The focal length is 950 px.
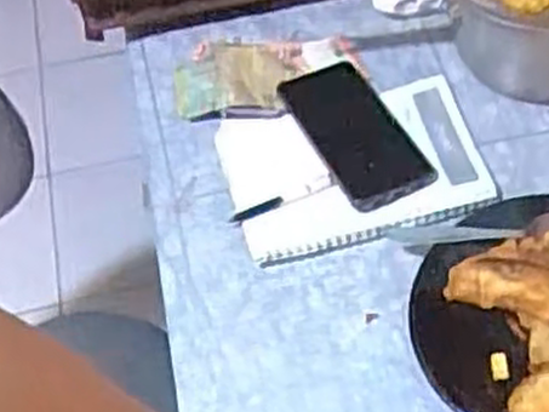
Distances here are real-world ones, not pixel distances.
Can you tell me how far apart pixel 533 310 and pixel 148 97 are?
42.0 cm

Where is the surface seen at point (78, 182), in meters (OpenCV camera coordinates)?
(-0.381, -0.044, 1.925)

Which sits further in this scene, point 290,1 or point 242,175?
point 290,1

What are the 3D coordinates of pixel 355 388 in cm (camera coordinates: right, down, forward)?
(6.0, 13.6, 70.1)

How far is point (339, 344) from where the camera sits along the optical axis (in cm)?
72.7

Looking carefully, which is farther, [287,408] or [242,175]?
[242,175]

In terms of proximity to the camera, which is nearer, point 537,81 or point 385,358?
point 385,358

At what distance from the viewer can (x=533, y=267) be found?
67.4cm

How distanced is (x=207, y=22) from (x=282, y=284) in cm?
30.6

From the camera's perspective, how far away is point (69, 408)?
0.368 metres

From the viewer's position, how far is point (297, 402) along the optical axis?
2.290ft

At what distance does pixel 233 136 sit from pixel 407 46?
0.196 metres

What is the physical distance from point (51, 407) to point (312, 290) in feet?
1.348

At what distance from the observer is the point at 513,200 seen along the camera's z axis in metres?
0.759

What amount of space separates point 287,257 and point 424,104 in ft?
0.638

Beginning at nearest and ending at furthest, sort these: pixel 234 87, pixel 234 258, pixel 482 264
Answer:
pixel 482 264 → pixel 234 258 → pixel 234 87

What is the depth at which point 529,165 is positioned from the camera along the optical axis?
2.619ft

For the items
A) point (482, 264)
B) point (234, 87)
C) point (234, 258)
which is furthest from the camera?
point (234, 87)

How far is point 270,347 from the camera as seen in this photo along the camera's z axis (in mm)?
733

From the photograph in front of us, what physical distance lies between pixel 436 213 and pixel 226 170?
0.185m

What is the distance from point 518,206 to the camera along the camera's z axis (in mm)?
751

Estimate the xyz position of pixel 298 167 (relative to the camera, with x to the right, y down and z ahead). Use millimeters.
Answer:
(21, -32, 811)

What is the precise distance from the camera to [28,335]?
360 mm
